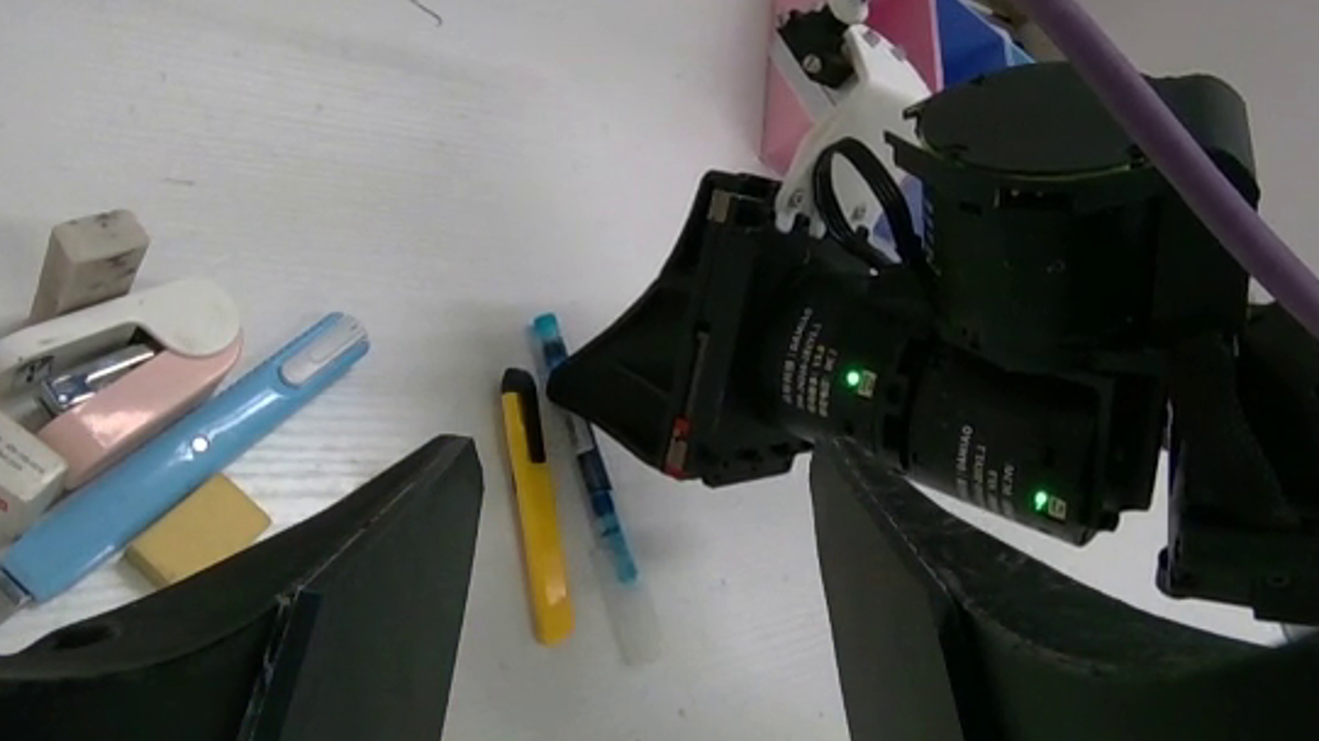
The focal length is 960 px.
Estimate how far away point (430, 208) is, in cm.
38.5
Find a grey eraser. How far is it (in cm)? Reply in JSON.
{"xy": [96, 252], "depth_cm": 24.6}
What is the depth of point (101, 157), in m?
0.312
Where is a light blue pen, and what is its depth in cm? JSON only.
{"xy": [91, 530], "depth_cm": 25.8}
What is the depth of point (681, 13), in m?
0.553
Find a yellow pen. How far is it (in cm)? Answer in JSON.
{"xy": [518, 391], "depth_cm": 36.0}
